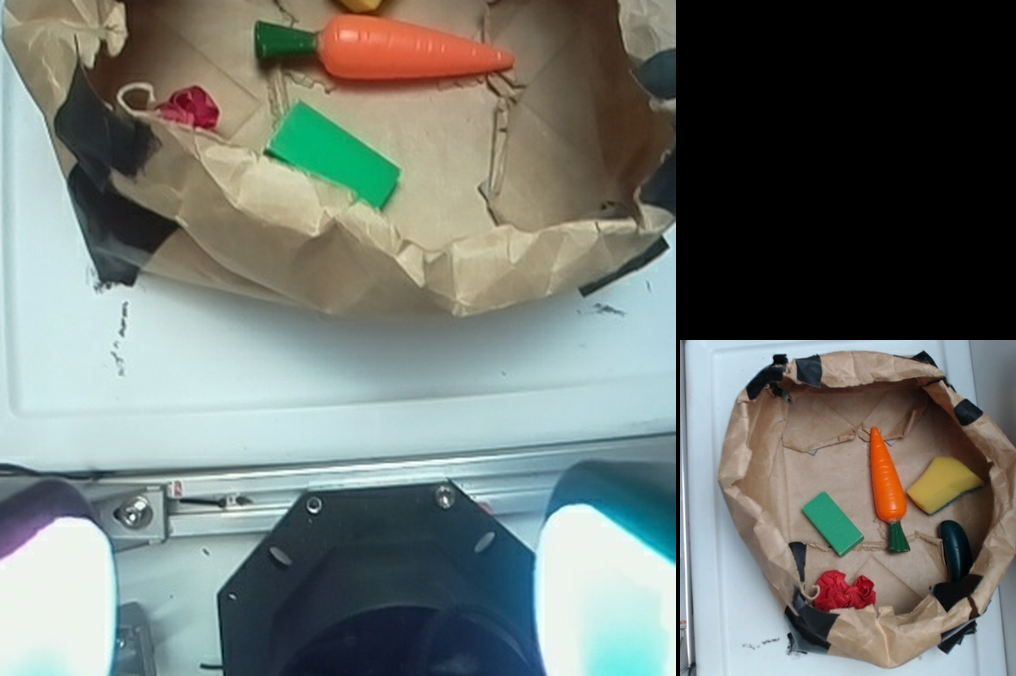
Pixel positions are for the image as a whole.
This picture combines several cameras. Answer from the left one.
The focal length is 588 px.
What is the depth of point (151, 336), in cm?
27.4
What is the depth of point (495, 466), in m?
0.267
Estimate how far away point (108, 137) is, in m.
0.179
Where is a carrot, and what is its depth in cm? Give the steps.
Pixel: (410, 46)
Edge pixels: (255, 46), (490, 46)
Span in pixels = 490 − 255 = 235 px
Actual span ≈ 11.0 cm
Distance = focal length × actual span ÷ span in pixels = 588 × 11.0 ÷ 235 = 27.5 cm
